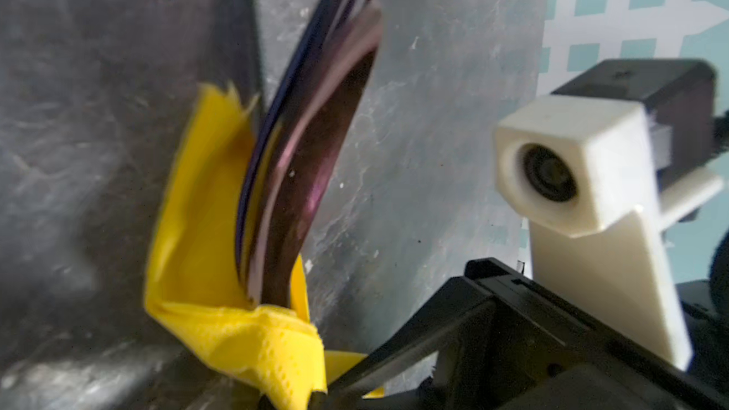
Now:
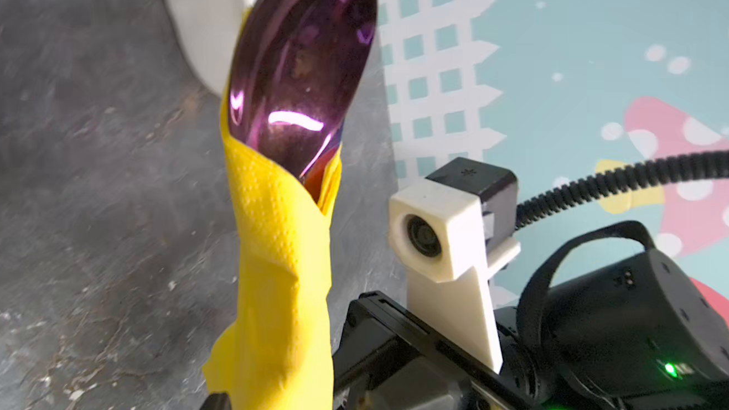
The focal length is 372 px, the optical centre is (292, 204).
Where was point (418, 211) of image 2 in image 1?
moved
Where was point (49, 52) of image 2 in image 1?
out of view
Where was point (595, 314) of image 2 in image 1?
moved
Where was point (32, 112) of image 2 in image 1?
out of view
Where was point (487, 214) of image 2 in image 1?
moved
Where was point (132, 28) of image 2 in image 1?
out of view
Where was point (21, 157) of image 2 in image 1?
[92, 17]
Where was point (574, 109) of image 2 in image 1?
out of view
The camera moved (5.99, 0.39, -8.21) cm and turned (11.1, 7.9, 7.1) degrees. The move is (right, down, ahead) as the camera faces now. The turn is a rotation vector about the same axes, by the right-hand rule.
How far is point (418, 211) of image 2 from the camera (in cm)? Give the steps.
In image 1: it moved, so can't triangulate
Estimated depth ≈ 14.8 cm
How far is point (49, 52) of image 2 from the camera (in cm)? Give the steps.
In image 1: out of view, so can't triangulate
Estimated depth ≈ 16.2 cm
